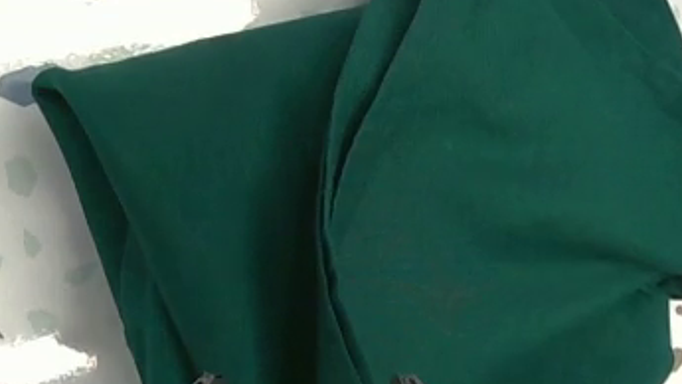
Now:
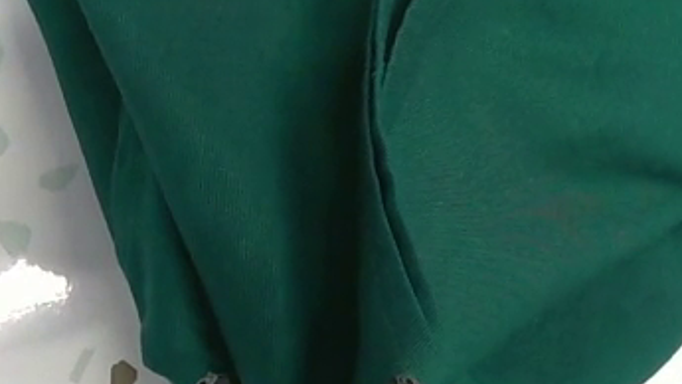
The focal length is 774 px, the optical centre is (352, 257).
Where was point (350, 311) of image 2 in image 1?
[313, 382]
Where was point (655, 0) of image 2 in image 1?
[586, 108]
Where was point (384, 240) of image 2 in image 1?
[336, 324]
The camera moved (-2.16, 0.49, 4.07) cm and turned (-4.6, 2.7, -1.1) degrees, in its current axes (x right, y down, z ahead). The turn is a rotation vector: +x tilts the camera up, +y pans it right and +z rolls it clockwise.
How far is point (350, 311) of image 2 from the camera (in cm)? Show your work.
In image 1: (313, 382)
Lens distortion: small
With the camera's turn undone = (313, 382) rotated by (4.6, -2.7, 1.1) degrees = (275, 318)
Shift in x = 275 - 350 = -75 px
Pixels from centre = 275 - 352 = -77 px
Depth = (focal length × move right - pixels from centre × move ahead) / shift = (774 × (-2.16) - (-77) × 4.07) / (-75) = (-1671.84 - (-313.39)) / (-75) = -1358.45 / (-75) = 18.1 cm
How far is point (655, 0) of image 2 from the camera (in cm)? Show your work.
In image 1: (586, 108)
Lens distortion: small
With the camera's turn undone = (586, 108) rotated by (4.6, -2.7, 1.1) degrees = (554, 49)
Shift in x = 554 - 655 = -101 px
Pixels from centre = 554 - 352 = 202 px
Depth = (focal length × move right - pixels from centre × move ahead) / shift = (774 × (-2.16) - 202 × 4.07) / (-101) = (-1671.84 - 822.14) / (-101) = -2493.98 / (-101) = 24.7 cm
